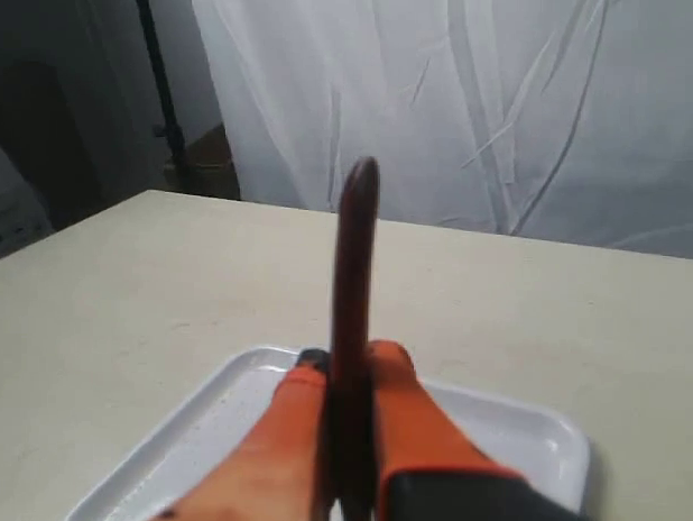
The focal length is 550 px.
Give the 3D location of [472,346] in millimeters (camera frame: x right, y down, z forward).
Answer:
(93, 63, 412)

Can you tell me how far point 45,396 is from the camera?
1.444 feet

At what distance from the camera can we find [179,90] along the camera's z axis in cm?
98.9

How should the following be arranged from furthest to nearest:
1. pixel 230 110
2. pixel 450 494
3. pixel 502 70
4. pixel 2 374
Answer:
1. pixel 230 110
2. pixel 502 70
3. pixel 2 374
4. pixel 450 494

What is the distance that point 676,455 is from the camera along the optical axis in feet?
1.006

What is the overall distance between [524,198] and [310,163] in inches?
12.64

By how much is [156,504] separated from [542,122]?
523 mm

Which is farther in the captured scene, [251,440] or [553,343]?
[553,343]

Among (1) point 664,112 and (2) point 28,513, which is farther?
(1) point 664,112

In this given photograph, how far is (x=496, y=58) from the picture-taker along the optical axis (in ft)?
1.997

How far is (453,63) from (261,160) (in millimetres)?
358

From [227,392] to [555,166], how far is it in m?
0.440

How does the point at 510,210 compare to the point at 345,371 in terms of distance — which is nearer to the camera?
the point at 345,371

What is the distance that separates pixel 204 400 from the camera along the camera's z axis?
1.302 feet

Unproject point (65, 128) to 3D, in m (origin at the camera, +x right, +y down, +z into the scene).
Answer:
(-0.802, -0.377, 1.574)

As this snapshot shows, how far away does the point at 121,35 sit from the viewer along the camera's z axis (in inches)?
52.78

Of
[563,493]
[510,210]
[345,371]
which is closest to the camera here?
[345,371]

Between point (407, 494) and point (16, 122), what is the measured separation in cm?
167.9

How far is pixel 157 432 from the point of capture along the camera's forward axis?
0.368 metres

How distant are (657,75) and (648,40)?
0.111 feet

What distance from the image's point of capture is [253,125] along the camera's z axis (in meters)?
0.851

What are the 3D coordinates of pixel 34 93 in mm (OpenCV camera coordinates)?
(-852, -455, 1501)

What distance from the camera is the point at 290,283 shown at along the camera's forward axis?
53.6 centimetres
